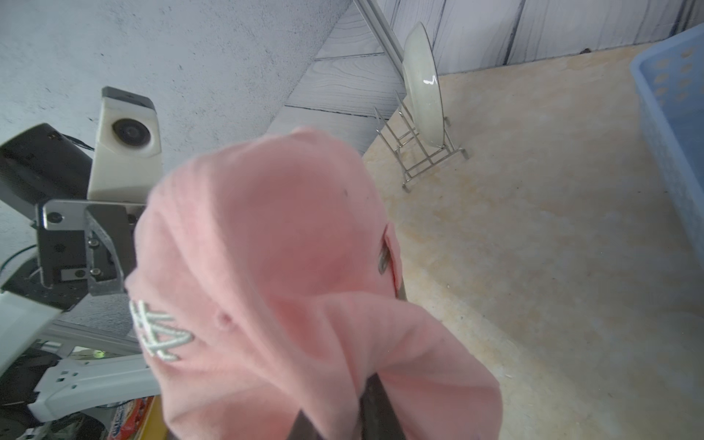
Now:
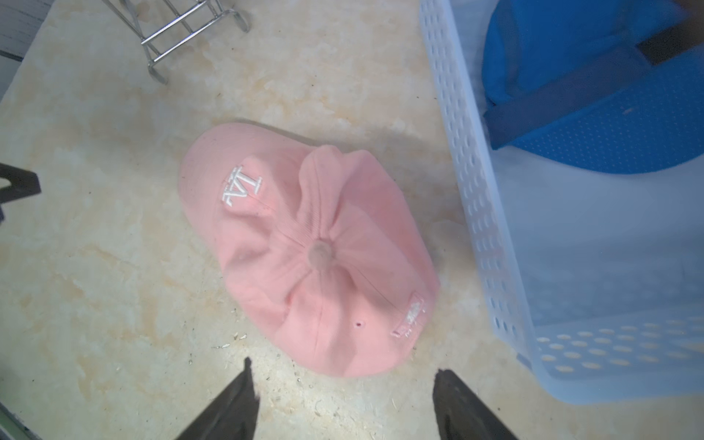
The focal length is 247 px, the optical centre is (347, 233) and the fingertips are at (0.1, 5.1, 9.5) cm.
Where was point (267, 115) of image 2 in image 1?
[476, 208]
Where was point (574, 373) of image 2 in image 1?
out of view
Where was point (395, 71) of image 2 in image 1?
[610, 172]
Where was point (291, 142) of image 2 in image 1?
[493, 227]
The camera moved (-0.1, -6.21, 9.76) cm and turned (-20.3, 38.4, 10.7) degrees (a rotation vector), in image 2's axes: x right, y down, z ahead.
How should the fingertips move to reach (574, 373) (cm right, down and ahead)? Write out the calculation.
Match in image 1: out of view, so can't triangulate
Estimated depth ≈ 14.1 cm
Right of the camera ≈ 13.1 cm
Down from the camera ≈ 7.4 cm
From the fingertips = (right, down, depth) − fingertips = (13.1, 7.4, 14.1) − (0.1, 5.1, 9.5) = (13.0, 2.3, 4.6) cm
Between the fingers? no
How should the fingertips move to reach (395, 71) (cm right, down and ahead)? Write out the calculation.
Match in image 1: (610, 172)
Lens distortion: small
Without the rotation = (610, 172) rotated by (20.3, -38.4, -10.7) degrees = (381, 77)
Shift in x = 381 − 395 = -14 px
Pixels from centre = 381 − 347 = 34 px
Depth = (focal length × move right − pixels from centre × move ahead) / shift = (247 × (-0.1) − 34 × 9.76) / (-14) = (-24.7 − 331.84) / (-14) = -356.54 / (-14) = 25.5 cm
Right of the camera ≈ 5.1 cm
Down from the camera ≈ -15.7 cm
From the fingertips = (right, down, depth) − fingertips = (5.1, -15.7, 25.5) − (0.1, 5.1, 9.5) = (5.0, -20.8, 16.0) cm
Between the fingers? no
